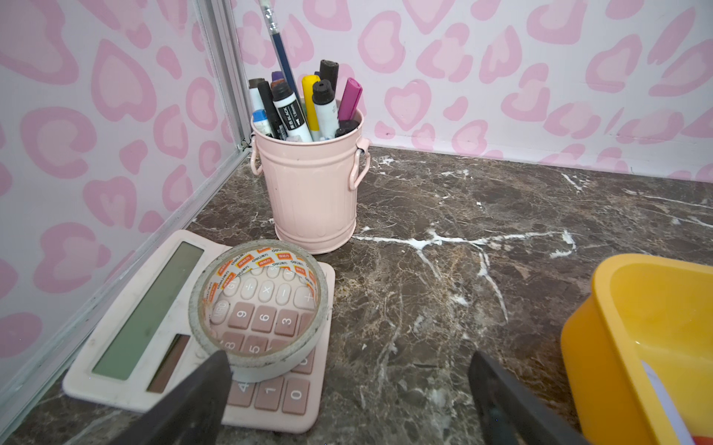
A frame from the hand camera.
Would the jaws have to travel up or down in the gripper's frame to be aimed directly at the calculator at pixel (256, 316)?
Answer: down
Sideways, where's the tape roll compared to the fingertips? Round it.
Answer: 5 cm left
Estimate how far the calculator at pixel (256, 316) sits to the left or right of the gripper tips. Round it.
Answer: 7 cm left
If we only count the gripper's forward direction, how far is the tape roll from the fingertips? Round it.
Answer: 3 cm
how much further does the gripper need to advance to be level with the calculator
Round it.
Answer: 7 cm
